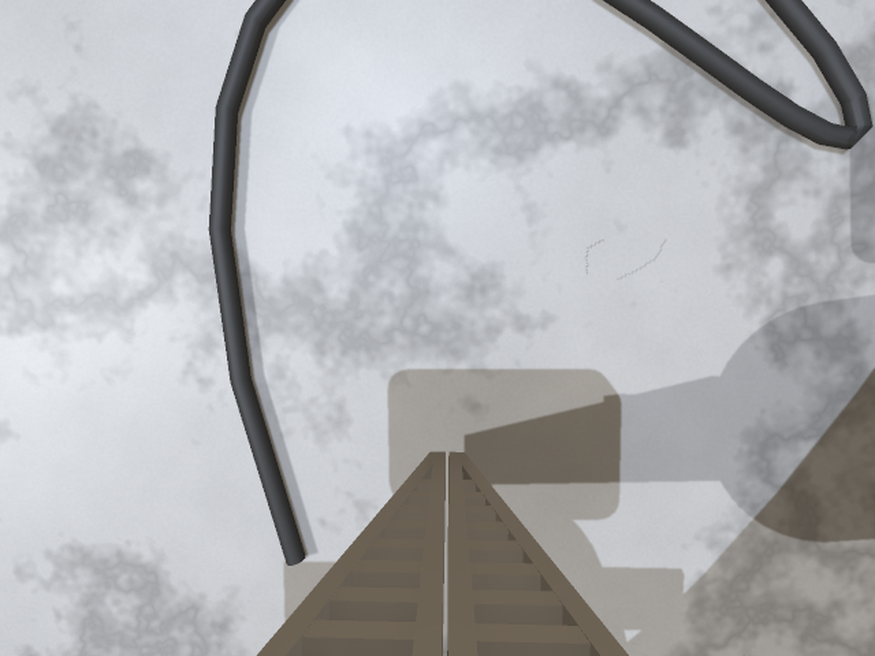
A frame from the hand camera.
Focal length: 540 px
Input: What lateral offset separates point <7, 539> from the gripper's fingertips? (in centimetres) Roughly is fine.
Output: left by 13
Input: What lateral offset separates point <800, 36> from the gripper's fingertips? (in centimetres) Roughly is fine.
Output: right by 9
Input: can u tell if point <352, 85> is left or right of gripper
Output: left
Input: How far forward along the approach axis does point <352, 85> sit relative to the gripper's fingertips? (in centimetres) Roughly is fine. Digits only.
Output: 1
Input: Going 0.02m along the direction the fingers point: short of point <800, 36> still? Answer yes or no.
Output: no
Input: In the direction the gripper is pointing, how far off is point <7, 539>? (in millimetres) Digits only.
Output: 11
